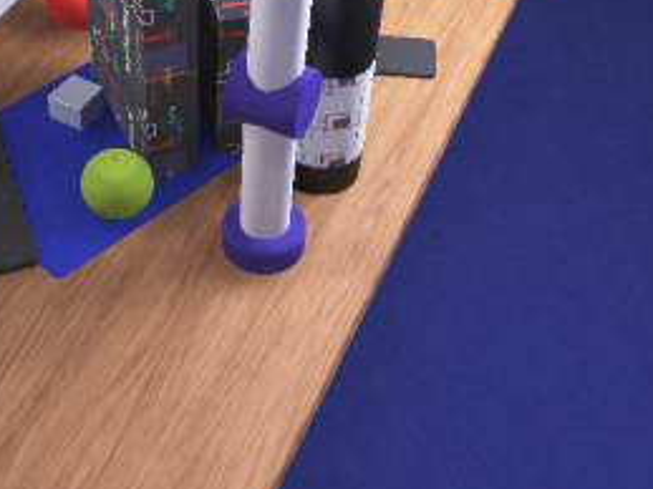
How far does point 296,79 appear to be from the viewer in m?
0.965

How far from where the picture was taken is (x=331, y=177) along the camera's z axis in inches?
46.32

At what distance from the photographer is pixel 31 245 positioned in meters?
1.097

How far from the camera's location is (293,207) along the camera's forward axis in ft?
3.709

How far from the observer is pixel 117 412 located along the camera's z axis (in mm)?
998

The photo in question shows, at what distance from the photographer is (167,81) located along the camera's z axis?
1095 millimetres

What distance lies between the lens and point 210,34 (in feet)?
3.731
